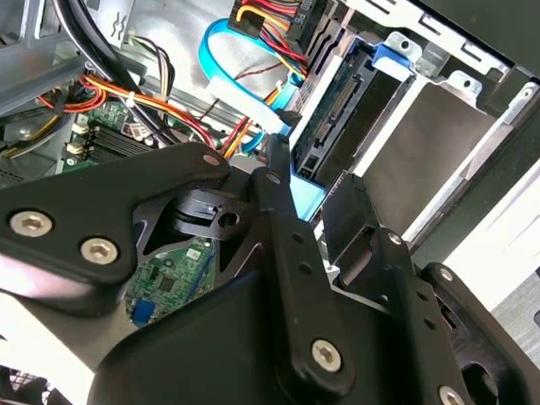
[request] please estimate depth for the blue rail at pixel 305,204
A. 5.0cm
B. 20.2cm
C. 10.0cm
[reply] B
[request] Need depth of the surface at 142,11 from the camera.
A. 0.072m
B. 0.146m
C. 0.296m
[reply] C
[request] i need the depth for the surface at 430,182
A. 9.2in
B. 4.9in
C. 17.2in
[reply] A
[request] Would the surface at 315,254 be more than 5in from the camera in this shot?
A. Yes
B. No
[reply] B
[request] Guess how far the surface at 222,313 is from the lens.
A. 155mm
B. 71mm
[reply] B
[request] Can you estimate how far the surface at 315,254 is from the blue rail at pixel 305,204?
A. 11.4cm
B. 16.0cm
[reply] A
